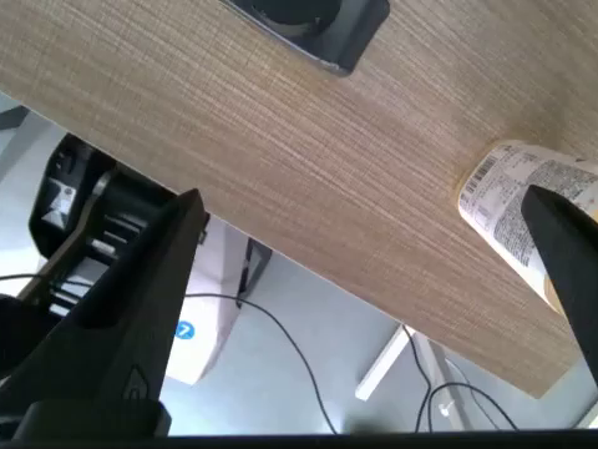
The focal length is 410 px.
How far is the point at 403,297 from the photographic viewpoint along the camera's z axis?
0.288 meters

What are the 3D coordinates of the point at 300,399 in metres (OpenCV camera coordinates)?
(0.007, 0.529, 1.238)

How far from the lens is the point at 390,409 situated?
1.219 m

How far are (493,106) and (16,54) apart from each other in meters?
0.283

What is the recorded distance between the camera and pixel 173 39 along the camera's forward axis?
0.240 metres

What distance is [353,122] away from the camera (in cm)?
24.9

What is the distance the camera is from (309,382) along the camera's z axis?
1.217 meters

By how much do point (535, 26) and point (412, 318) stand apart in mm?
203

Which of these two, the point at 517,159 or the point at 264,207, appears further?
the point at 264,207

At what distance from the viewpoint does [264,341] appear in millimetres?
1178

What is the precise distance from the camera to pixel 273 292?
1118mm

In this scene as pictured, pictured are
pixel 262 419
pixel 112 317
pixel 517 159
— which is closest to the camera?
pixel 112 317

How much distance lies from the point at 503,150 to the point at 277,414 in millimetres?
1215

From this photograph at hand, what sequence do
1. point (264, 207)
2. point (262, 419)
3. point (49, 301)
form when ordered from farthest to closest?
1. point (262, 419)
2. point (49, 301)
3. point (264, 207)

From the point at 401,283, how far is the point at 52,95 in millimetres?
251

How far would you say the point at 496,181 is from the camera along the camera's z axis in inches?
8.61

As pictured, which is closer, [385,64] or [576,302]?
[576,302]

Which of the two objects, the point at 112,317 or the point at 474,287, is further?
the point at 474,287

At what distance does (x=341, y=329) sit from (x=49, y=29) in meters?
1.020

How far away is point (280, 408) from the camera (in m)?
1.251

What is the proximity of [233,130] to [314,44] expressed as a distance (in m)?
0.070

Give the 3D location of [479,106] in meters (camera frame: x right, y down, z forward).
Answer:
(0.110, -0.072, 0.242)

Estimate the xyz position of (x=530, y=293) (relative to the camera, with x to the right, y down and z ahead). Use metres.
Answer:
(0.167, 0.050, 0.284)
